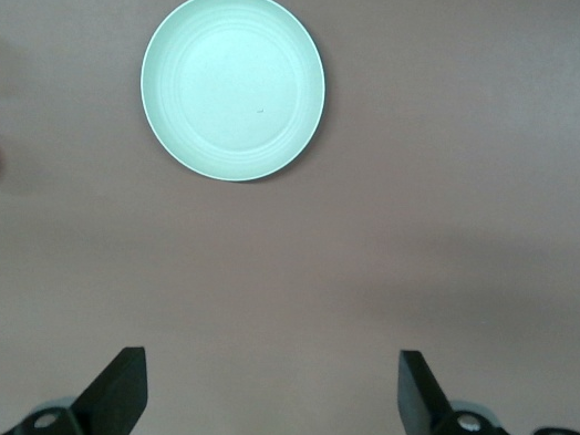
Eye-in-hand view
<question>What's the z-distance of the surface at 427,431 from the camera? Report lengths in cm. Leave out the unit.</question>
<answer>11.4</answer>
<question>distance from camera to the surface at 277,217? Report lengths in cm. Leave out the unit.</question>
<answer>58.3</answer>
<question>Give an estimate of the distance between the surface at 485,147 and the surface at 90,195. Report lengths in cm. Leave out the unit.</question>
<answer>53.3</answer>
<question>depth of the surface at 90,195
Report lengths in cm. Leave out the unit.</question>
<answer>59.7</answer>
